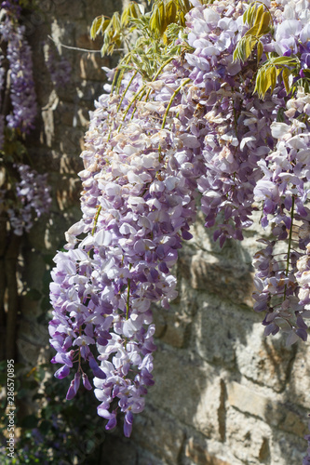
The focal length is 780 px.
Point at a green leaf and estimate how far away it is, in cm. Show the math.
Pixel: (155, 19)
Opposite edges: (155, 5), (155, 33)
Span in pixels = 33 - 5 = 28 px
True span: about 3.2 cm
Distance from the camera = focal length * true span / span in pixels = 780 * 3.2 / 28 = 89.1 cm
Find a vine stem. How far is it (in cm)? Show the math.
Pixel: (289, 242)
Opposite edges: (284, 299), (293, 196)
Span in pixels = sqrt((293 - 284)^2 + (299 - 196)^2) = 103 px
True span: about 10.4 cm
Distance from the camera = focal length * true span / span in pixels = 780 * 10.4 / 103 = 78.8 cm
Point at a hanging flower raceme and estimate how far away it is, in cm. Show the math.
Pixel: (126, 240)
Opposite edges: (106, 427), (168, 67)
Span in pixels = sqrt((168 - 106)^2 + (427 - 67)^2) = 365 px
True span: about 36.9 cm
Distance from the camera = focal length * true span / span in pixels = 780 * 36.9 / 365 = 78.9 cm
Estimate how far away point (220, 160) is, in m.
0.759
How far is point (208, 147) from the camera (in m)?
0.786
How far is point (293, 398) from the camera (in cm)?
126.1
